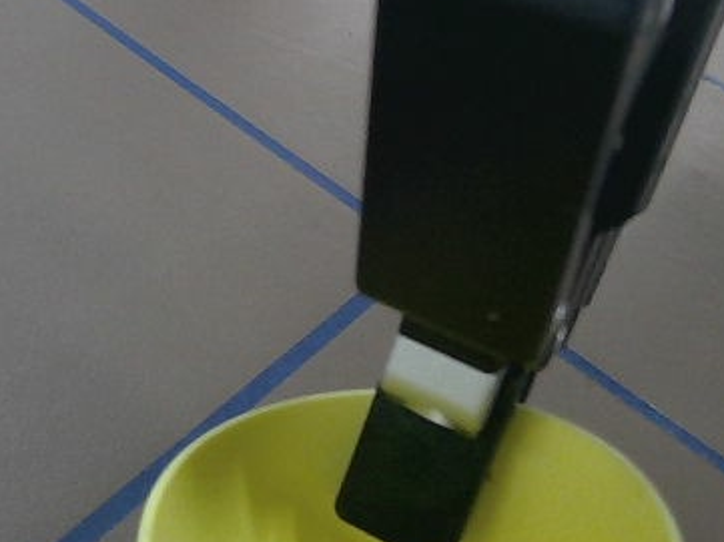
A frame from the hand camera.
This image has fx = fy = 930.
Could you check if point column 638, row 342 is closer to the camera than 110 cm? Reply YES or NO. YES
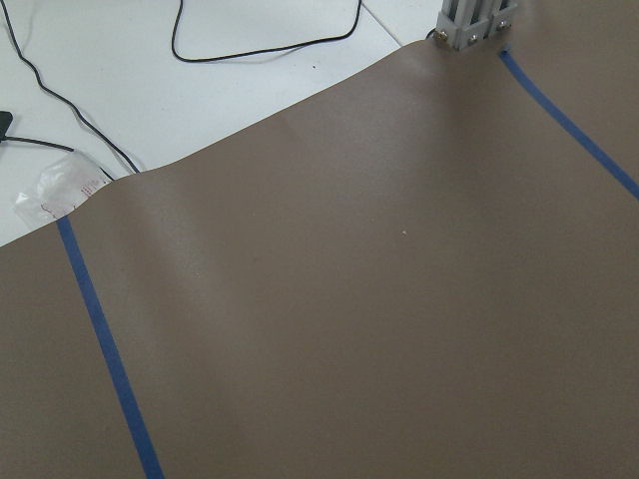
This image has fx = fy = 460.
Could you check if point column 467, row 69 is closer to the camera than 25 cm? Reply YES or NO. NO
